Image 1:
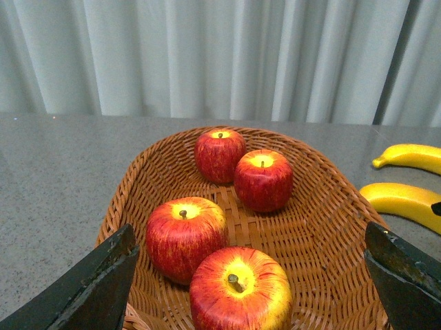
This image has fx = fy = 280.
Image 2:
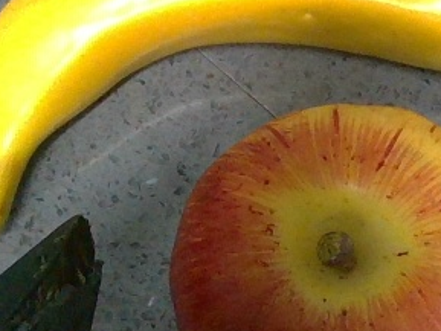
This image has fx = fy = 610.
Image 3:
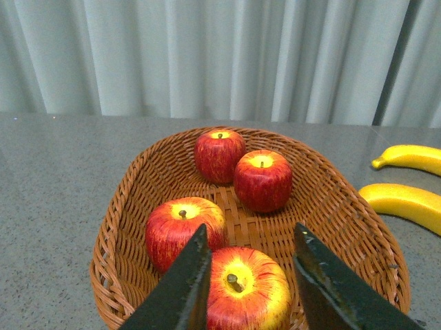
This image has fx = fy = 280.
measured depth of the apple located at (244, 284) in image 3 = 17.4 centimetres
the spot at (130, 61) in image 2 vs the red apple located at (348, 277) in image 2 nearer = the red apple located at (348, 277) in image 2
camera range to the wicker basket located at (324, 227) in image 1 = 28.8 centimetres
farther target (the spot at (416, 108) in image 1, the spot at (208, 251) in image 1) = the spot at (416, 108) in image 1
